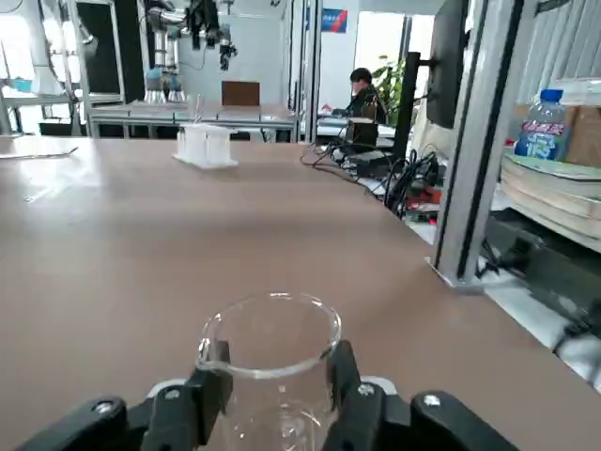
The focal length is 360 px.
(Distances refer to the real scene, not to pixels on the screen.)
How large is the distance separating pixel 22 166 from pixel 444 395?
1.08 metres

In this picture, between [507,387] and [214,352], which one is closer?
[214,352]

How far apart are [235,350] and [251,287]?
213mm

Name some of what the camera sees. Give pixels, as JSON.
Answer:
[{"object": "clear glass beaker", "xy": [269, 357]}, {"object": "person", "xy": [362, 89]}]

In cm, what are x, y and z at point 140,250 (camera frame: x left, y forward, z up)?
(20.4, 45.8, -3.0)

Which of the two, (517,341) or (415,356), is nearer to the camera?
(415,356)

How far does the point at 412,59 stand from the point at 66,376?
1051 mm

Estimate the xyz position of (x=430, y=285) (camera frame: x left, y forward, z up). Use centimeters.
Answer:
(-14.4, 40.5, -6.5)

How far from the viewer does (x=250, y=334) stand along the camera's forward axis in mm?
176

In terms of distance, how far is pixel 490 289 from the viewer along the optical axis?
40.2cm

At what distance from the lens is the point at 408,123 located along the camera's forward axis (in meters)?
1.06

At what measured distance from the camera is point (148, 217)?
574 millimetres

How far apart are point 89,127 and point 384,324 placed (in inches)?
87.52

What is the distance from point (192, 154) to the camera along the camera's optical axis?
998mm

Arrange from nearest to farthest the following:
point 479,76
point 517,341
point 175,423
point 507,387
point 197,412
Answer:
point 175,423
point 197,412
point 507,387
point 517,341
point 479,76

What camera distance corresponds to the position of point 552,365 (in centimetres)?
28.6

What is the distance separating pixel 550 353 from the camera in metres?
0.30

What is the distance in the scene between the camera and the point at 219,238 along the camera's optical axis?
507 millimetres
